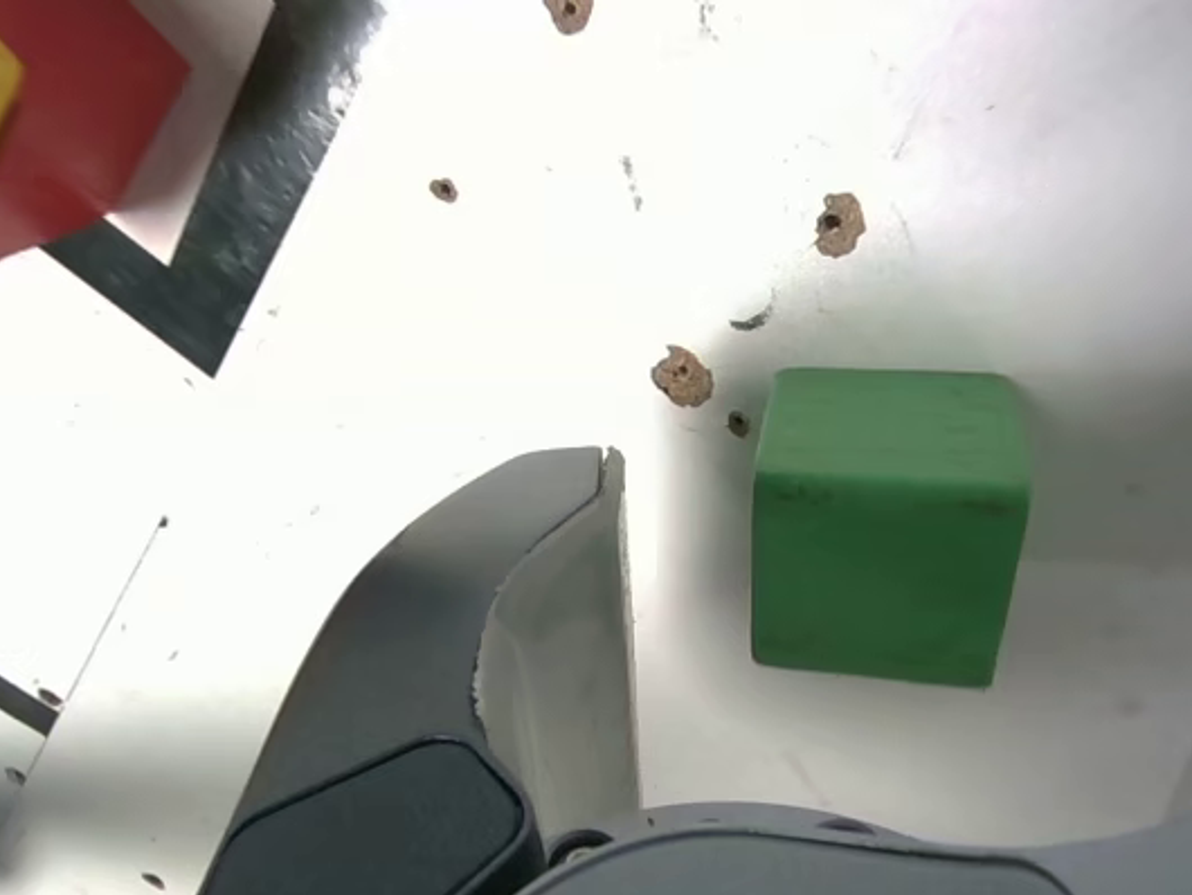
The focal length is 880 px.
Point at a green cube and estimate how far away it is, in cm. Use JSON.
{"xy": [891, 520], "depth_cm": 13.2}
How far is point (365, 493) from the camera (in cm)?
20.8
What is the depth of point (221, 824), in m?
0.314
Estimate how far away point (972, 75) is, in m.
0.131
